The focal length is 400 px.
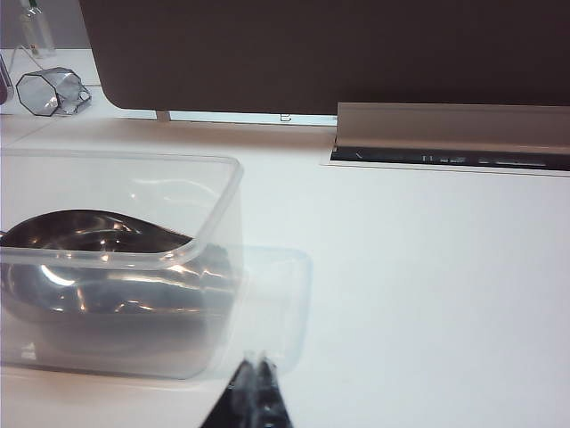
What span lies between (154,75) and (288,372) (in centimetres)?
56.3

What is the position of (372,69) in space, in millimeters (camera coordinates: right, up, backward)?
(120, 209, -591)

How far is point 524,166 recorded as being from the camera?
51.8 cm

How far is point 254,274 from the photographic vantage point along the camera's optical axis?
14.01 inches

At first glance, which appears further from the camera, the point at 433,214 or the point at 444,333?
the point at 433,214

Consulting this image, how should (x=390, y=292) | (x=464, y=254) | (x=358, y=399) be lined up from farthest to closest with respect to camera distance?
(x=464, y=254) → (x=390, y=292) → (x=358, y=399)

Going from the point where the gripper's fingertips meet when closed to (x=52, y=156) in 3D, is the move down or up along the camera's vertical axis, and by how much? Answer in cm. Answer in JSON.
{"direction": "up", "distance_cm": 8.5}

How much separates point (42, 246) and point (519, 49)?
0.59 m

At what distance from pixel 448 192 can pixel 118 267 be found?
377mm

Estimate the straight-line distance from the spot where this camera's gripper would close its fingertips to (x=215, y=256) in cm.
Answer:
18.5

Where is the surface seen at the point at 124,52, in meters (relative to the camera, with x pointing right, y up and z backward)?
(-0.268, 0.259, -0.657)

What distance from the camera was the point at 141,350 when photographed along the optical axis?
0.28m

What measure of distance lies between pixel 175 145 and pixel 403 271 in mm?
410

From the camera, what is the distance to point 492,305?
0.32m

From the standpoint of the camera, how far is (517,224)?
0.41 metres

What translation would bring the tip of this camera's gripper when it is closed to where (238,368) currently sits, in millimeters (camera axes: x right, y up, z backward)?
(-26, -67, -177)

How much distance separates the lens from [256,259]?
0.38m

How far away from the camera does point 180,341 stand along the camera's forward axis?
10.95 inches

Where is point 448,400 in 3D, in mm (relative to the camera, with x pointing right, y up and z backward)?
(96, -114, -248)

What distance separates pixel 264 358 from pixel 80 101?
711mm

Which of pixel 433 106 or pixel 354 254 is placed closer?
pixel 354 254

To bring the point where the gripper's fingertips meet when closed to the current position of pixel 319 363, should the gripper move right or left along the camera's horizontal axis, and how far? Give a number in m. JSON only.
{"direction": "right", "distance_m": 0.029}

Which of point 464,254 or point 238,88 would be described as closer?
point 464,254

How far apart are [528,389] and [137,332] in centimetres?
25.2

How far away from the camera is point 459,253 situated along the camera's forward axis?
37.3 cm

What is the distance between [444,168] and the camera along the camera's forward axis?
1.714 feet

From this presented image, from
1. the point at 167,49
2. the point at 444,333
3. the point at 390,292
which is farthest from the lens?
the point at 167,49
